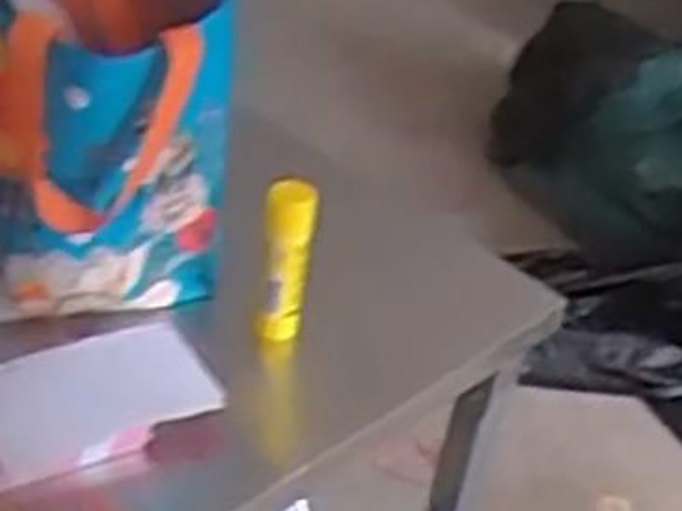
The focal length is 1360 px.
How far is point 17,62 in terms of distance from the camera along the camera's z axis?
0.82m

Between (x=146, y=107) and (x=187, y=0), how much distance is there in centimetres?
26.6

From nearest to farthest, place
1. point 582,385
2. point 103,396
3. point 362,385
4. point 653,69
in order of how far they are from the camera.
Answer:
point 103,396, point 362,385, point 582,385, point 653,69

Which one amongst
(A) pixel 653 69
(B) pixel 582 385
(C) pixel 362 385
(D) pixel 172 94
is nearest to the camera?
(D) pixel 172 94

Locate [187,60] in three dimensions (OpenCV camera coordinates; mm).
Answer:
(-93, -117, 820)

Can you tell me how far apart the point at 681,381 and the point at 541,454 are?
0.26m

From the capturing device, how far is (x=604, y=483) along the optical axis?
1.62 metres

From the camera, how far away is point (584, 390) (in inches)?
67.01

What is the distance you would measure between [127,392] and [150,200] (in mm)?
133

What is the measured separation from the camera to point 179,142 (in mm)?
860

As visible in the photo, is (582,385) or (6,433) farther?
(582,385)

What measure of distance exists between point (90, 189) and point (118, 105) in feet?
0.25

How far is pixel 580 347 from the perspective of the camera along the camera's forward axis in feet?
5.64

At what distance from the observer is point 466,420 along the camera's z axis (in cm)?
108.7

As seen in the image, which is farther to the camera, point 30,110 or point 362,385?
point 362,385

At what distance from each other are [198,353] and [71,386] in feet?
0.31

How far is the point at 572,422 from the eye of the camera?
1.65 metres

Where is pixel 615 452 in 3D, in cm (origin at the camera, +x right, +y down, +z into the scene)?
(32.9, 23.6, 165.1)

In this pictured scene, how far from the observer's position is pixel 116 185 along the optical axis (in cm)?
85.9

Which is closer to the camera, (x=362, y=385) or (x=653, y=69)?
(x=362, y=385)

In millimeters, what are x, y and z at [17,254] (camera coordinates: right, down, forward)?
(-211, -1, 883)

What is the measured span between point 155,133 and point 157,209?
81 mm

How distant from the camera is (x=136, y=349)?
917 millimetres
